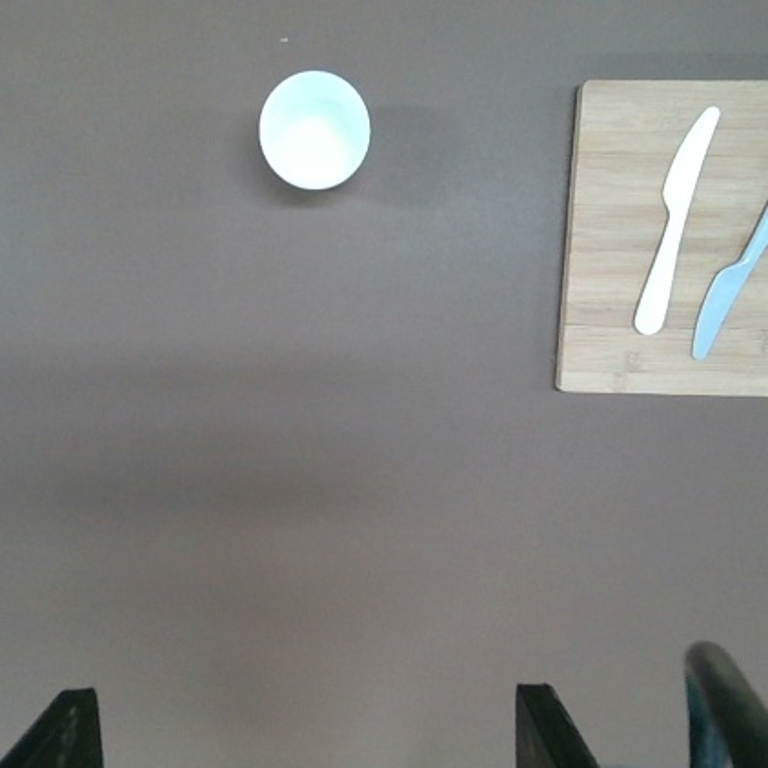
Along the approach axis only, how far from the fingertips to the white cup at (x=315, y=119)? Answer in cm. Answer: 36.6
